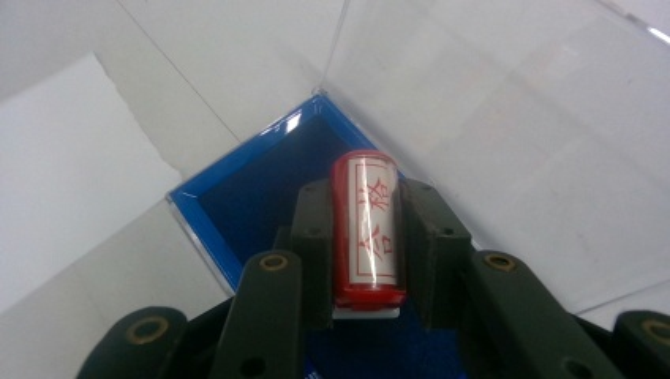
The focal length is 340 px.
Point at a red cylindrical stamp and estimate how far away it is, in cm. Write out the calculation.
Position in the image: (364, 174)
Opposite edges: (364, 150), (369, 310)
Apparent size = √((369 − 364)² + (310 − 150)²) = 160 px
Physical size ≈ 4.3 cm
Distance = focal length × physical size ÷ apparent size = 340 × 4.3 ÷ 160 = 9.1 cm
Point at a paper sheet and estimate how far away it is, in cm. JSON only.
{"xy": [87, 176], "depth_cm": 16.6}
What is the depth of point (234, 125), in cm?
17.6
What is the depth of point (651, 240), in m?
0.151
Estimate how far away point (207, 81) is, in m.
0.188
